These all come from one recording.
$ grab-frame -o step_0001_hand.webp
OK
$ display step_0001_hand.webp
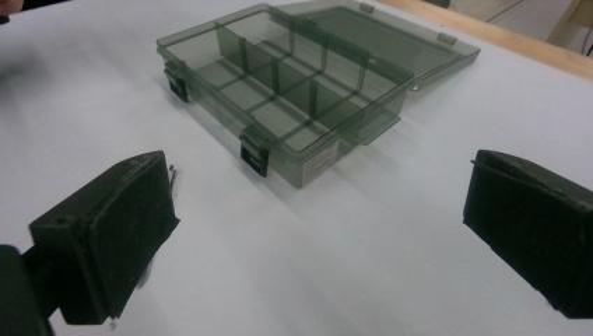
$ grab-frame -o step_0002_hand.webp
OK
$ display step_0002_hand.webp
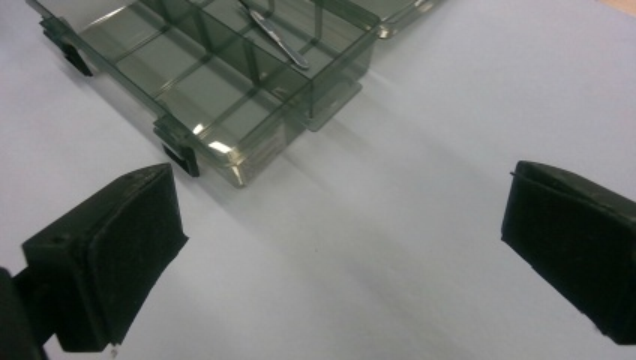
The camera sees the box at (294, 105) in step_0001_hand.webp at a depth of 27.9 centimeters.
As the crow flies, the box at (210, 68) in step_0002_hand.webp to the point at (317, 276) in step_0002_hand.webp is 16.2 centimeters.
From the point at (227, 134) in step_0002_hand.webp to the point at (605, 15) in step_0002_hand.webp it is 30.7 centimeters.
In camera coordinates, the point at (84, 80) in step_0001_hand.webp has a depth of 31.5 centimeters.
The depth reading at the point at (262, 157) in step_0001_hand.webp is 21.0 centimeters.
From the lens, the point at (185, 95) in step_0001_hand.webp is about 27.4 centimeters away.
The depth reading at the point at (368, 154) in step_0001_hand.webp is 24.3 centimeters.
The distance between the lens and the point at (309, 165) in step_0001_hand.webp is 20.4 centimeters.
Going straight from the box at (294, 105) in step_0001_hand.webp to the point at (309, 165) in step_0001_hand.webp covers 9.3 centimeters.
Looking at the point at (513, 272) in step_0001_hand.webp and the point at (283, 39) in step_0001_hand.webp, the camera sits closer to the point at (513, 272) in step_0001_hand.webp.
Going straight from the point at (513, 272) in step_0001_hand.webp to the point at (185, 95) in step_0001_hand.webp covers 27.9 centimeters.
